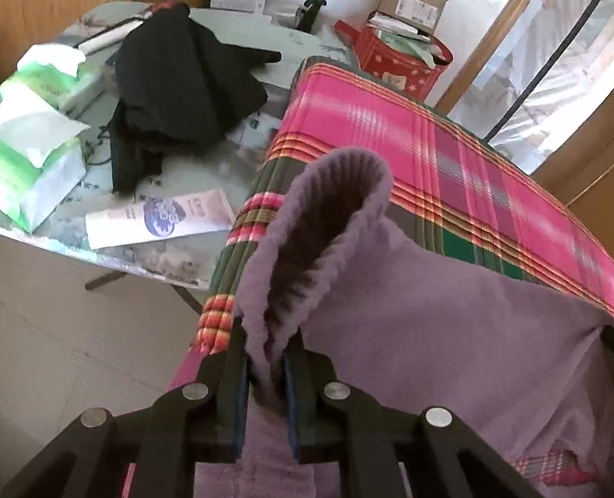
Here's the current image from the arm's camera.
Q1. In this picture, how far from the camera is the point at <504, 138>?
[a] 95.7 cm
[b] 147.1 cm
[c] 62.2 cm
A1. [b]

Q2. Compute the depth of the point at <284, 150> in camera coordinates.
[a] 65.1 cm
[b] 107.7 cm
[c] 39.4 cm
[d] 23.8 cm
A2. [d]

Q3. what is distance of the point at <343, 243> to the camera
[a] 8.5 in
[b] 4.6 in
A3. [b]

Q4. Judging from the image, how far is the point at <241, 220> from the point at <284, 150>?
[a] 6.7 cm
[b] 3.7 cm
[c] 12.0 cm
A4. [a]

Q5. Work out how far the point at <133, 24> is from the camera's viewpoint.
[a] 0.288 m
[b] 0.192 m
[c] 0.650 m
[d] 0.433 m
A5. [d]

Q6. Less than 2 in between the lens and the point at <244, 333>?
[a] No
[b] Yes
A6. [a]

